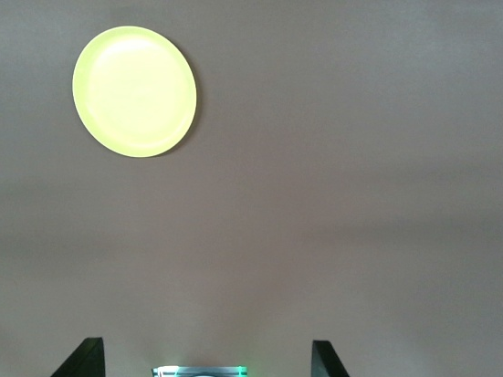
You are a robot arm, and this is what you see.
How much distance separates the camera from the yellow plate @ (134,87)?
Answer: roughly 21.1 inches
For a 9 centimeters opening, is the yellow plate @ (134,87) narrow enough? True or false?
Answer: false
